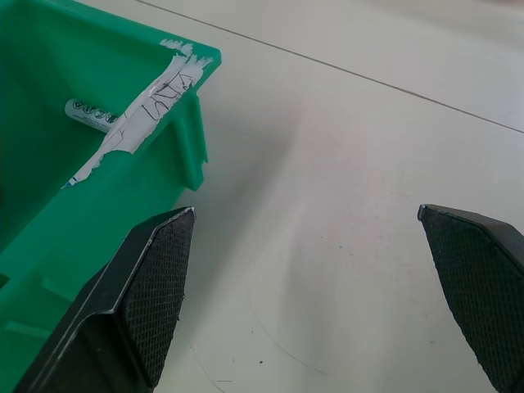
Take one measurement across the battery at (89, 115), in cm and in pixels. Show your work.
Real size ≈ 1.2 cm
Edges: (86, 125), (93, 107)
Apparent size = √((93 - 86)² + (125 - 107)²) = 19 px
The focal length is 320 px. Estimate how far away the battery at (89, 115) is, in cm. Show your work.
Depth = focal length · real size / apparent size = 320 · 1.2 / 19 = 20.2 cm
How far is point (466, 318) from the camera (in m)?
0.08
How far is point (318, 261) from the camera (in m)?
0.17
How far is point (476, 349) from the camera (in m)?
0.07
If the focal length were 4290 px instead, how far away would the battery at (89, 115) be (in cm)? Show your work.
Depth = focal length · real size / apparent size = 4290 · 1.2 / 19 = 270.9 cm
